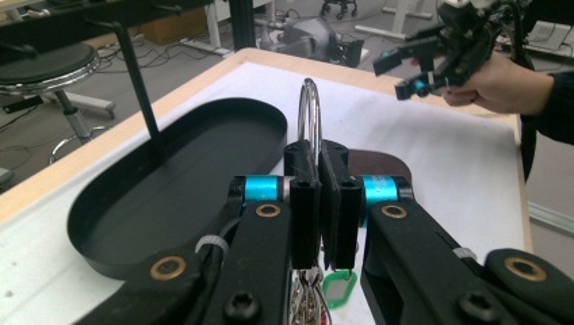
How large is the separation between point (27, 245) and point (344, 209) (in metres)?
0.360

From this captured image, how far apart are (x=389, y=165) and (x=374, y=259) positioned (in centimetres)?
28.6

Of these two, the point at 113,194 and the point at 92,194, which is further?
the point at 113,194

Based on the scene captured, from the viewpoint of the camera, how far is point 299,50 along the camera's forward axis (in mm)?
1905

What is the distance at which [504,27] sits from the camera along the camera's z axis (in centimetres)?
33.6

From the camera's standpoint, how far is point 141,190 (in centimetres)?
35.3

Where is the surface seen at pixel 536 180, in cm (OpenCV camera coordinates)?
(106.9, 7.8, 124.8)

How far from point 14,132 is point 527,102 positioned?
80.20 inches

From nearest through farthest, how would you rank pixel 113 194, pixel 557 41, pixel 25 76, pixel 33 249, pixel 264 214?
pixel 264 214
pixel 33 249
pixel 113 194
pixel 25 76
pixel 557 41

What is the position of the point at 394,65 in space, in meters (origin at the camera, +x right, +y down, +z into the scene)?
(0.149, -0.134, 0.406)

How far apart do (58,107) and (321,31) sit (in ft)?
5.375

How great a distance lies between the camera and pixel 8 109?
63.64 inches

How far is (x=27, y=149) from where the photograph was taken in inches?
54.75

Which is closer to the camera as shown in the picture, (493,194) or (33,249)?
(33,249)

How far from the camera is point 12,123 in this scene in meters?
1.543

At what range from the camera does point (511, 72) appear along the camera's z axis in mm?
354

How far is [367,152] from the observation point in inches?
14.26
